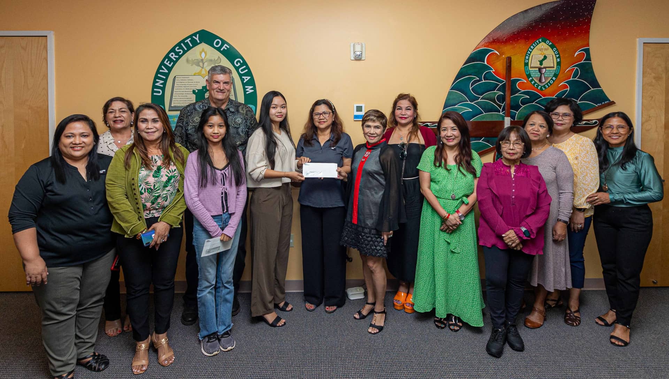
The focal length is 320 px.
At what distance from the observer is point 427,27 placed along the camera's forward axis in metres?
3.08

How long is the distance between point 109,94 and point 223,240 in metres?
2.09

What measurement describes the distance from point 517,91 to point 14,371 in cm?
450

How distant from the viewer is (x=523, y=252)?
7.33ft

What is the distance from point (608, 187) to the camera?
2.49 meters

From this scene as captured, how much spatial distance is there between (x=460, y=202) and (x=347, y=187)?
872mm

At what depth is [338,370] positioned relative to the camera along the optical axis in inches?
80.1

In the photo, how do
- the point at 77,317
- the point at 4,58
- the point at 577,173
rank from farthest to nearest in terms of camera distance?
the point at 4,58 > the point at 577,173 > the point at 77,317

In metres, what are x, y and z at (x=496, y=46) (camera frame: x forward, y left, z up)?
(3.07, -1.56, 1.38)

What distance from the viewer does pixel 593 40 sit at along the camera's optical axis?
10.1 feet

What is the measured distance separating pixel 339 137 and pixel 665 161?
129 inches

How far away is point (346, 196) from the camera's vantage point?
8.61 feet

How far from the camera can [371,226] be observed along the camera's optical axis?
7.69ft

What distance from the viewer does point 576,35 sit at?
306cm

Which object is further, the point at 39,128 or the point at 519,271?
the point at 39,128

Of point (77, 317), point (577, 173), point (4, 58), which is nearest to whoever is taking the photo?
point (77, 317)

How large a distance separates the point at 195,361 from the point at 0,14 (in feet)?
11.9

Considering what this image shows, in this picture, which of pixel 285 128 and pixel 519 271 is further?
pixel 285 128

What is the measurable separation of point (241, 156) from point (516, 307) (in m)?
2.27

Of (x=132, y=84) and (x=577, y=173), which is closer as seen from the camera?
(x=577, y=173)

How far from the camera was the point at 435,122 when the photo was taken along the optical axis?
3.12 metres

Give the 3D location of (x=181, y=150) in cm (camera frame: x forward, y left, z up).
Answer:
(214, 103, 26)

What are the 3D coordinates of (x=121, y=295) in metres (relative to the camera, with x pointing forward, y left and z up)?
(3.21, 2.15, -1.07)
